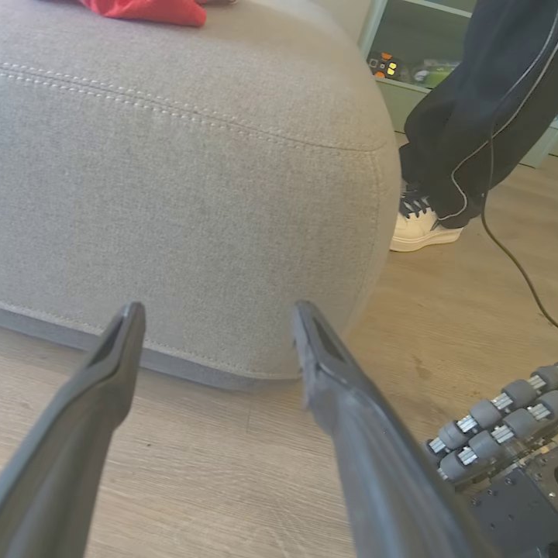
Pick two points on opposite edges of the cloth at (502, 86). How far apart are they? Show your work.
Physical span ≈ 19.5 cm
Edges: (463, 57), (551, 122)
Apparent span = √((551 - 463)² + (122 - 57)²) = 109 px
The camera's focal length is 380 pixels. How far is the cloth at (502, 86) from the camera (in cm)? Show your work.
Depth = focal length · physical span / apparent span = 380 · 19.5 / 109 = 68.0 cm
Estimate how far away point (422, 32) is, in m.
1.333
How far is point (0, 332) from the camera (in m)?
0.487
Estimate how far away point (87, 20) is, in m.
0.293
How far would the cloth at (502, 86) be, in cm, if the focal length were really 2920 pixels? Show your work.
Depth = focal length · physical span / apparent span = 2920 · 19.5 / 109 = 522.4 cm
